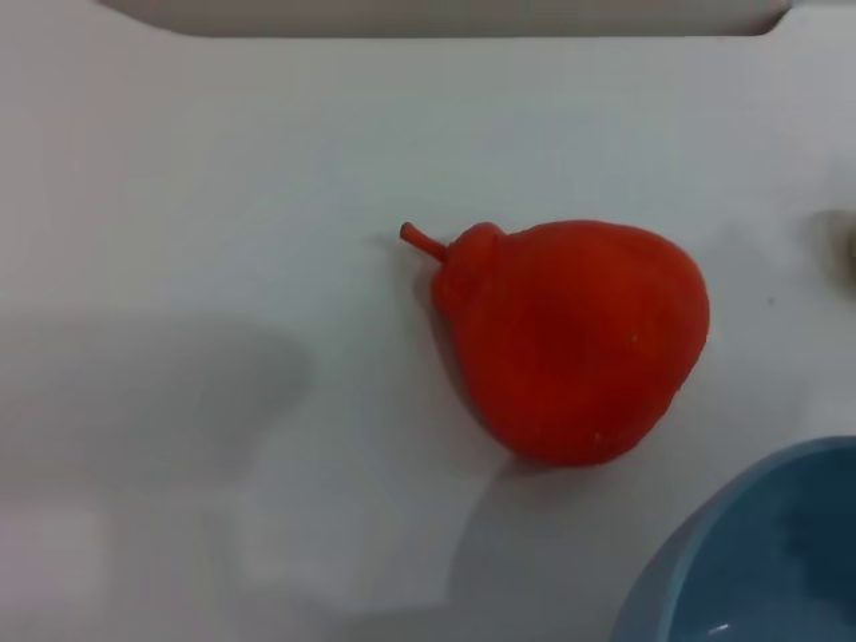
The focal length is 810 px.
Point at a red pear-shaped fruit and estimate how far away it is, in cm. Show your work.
Pixel: (578, 320)
Opposite edges: (455, 345), (705, 341)
Size in the image = √((705 - 455)² + (345 - 341)²) = 250 px
True size ≈ 7.7 cm
Depth = focal length × true size / size in the image = 810 × 7.7 / 250 = 24.9 cm
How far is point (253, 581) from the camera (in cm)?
22.3
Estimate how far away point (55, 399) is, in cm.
22.6
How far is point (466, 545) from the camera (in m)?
0.250
